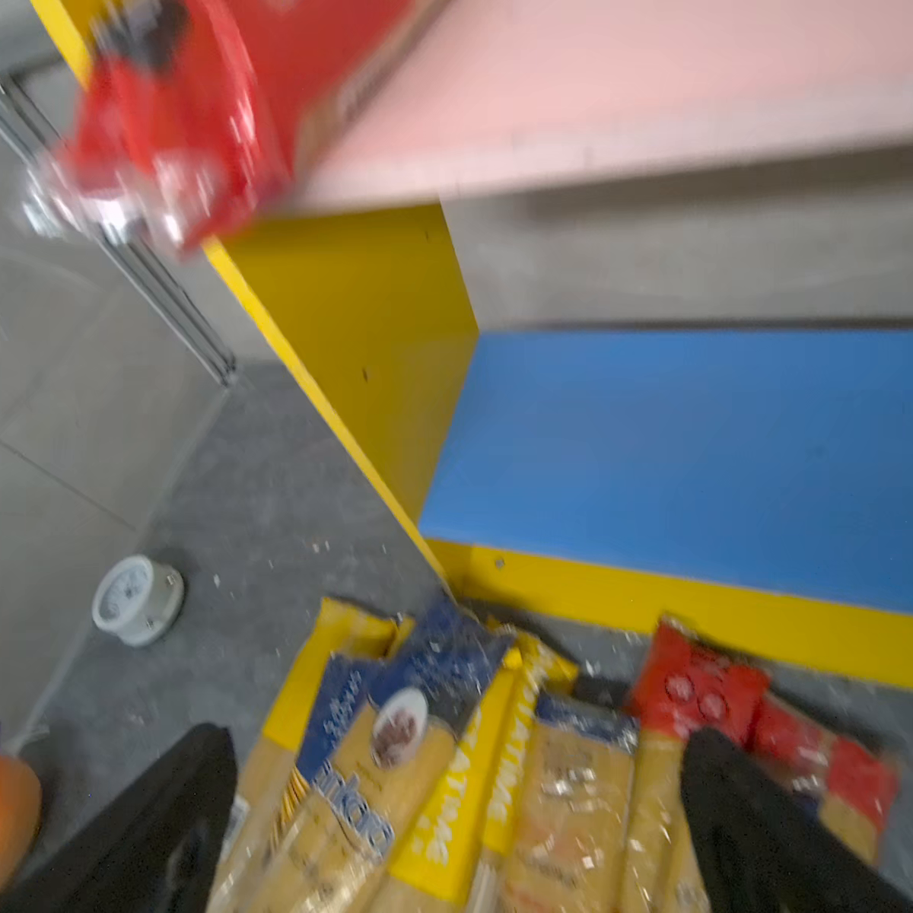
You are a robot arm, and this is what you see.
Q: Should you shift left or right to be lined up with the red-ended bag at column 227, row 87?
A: Left
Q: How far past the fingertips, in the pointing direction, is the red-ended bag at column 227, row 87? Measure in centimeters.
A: ~10.1 centimeters
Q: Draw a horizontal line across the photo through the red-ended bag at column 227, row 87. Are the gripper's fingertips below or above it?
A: Below
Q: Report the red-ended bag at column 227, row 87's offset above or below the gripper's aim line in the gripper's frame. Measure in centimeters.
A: 10.9 centimeters up
